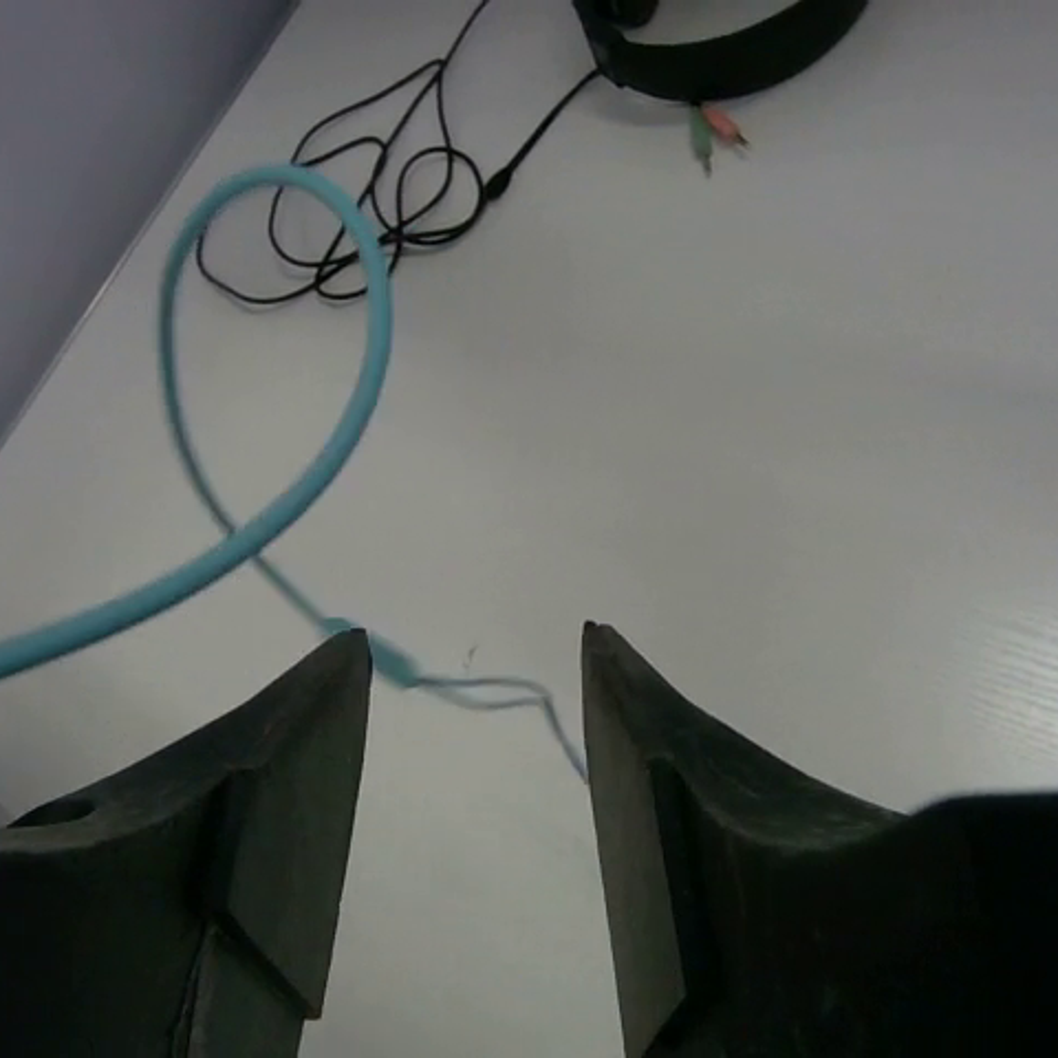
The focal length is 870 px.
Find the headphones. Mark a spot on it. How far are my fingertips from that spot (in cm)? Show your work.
Where the fingertips would meet: pixel (473, 648), depth ~ 14.9 cm
Headphones: pixel (737, 65), depth ~ 43.2 cm
Ahead = object depth - fingertip depth = 43.2 - 14.9 = 28.3 cm
Right of the fingertips ~ 12.2 cm
Down from the fingertips ~ -25.5 cm
Distance = sqrt(ahead**2 + right**2 + down**2) = sqrt(28.3**2 + 12.2**2 + (-25.5)**2) = 40.0 cm
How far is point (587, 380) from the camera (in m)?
0.418
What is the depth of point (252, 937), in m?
0.084
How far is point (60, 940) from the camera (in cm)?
5.1
